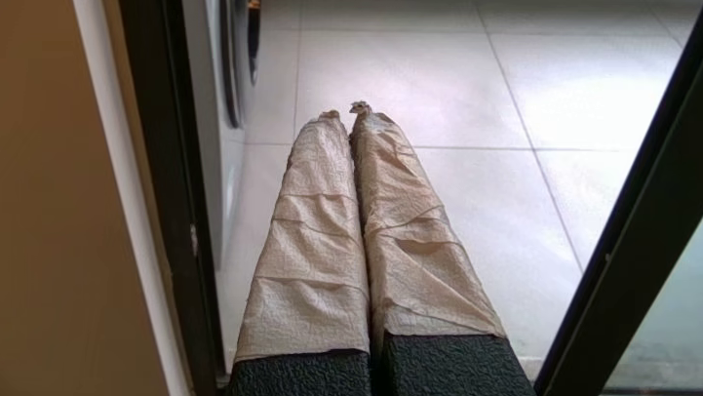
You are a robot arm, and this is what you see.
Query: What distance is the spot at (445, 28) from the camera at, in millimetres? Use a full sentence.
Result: The spot at (445, 28) has a depth from the camera of 2116 millimetres.
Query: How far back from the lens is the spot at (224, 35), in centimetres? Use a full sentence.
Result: The spot at (224, 35) sits 105.4 centimetres from the camera.
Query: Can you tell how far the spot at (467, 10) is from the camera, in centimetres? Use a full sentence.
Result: Looking through the camera, the spot at (467, 10) is about 220.5 centimetres away.
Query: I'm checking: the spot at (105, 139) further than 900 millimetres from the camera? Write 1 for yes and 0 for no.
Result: 0
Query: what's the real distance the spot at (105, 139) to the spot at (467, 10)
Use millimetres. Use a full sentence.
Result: Measured point to point, the spot at (105, 139) and the spot at (467, 10) are 1871 millimetres apart.
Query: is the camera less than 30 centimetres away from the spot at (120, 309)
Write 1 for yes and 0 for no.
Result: 0
